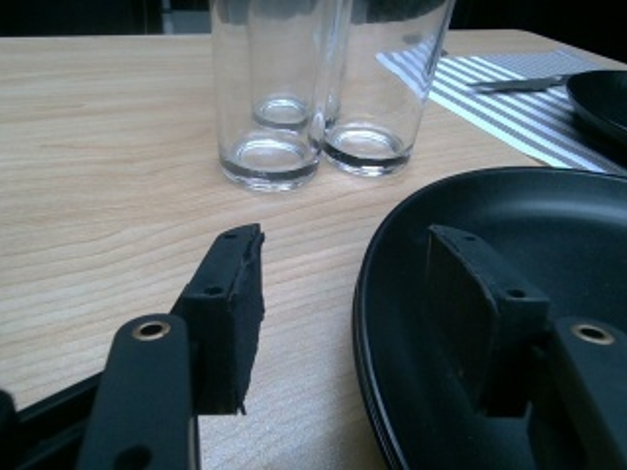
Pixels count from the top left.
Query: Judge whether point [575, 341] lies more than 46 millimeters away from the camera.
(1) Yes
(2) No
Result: (1) Yes
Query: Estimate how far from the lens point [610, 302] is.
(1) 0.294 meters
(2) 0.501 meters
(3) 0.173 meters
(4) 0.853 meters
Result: (3) 0.173 meters
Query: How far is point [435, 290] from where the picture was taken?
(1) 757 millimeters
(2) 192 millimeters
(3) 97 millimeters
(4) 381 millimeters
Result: (3) 97 millimeters
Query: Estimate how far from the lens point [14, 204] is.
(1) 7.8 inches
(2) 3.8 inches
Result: (1) 7.8 inches
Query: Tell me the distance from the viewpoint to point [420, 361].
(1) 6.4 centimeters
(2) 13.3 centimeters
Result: (2) 13.3 centimeters
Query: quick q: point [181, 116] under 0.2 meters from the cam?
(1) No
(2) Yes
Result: (1) No
